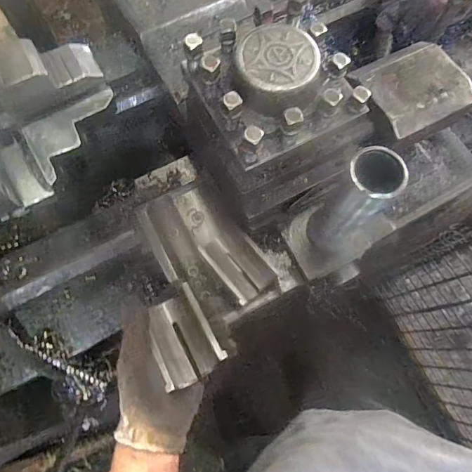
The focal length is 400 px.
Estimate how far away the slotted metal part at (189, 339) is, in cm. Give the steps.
Edge pixels: (166, 297), (202, 380)
True size ≈ 9.5 cm
Size in pixels = √((202 − 166)² + (380 − 297)²) = 90 px
Depth = focal length × true size / size in pixels = 400 × 9.5 / 90 = 42.2 cm
